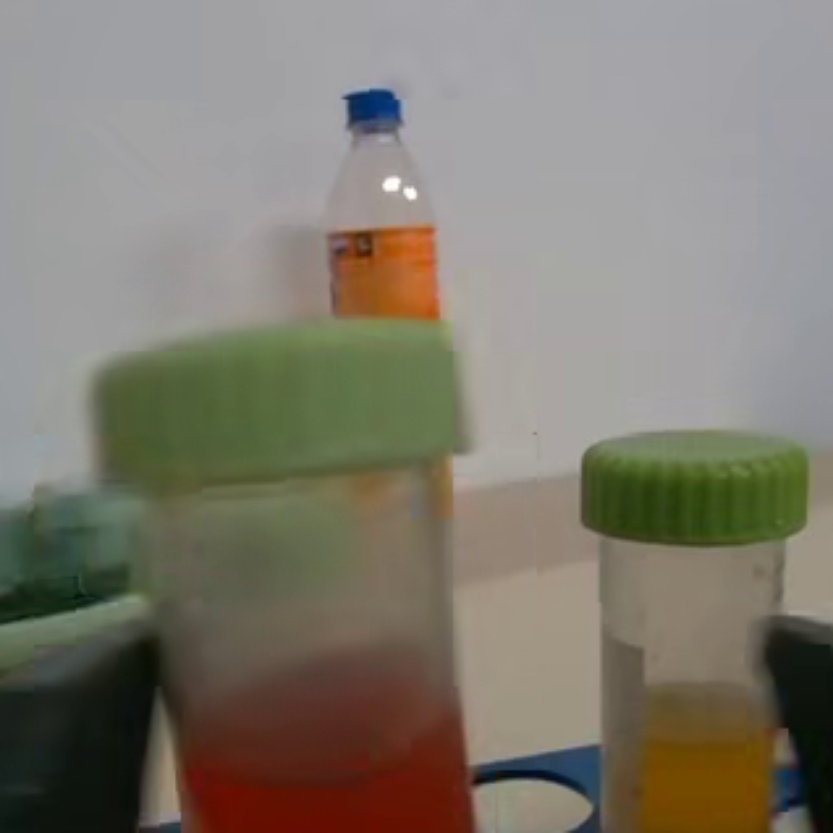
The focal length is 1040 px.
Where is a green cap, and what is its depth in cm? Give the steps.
Location: (703, 488)
Opposite edges: (582, 487), (808, 487)
Size in the image = 808 - 582 = 226 px
Actual size ~ 3.3 cm
Distance = focal length * actual size / size in the image = 1040 * 3.3 / 226 = 15.2 cm
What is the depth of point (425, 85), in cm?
66.5
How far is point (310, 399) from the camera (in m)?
0.084
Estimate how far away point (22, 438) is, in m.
0.586
